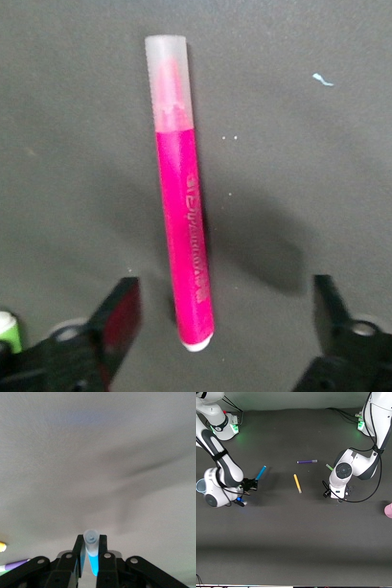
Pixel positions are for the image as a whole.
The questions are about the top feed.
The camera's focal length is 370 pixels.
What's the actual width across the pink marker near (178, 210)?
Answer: From the image, the width of the pink marker near (178, 210) is estimated at 1.6 centimetres.
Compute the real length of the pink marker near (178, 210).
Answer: The longest visible dimension of the pink marker near (178, 210) is 13.4 centimetres.
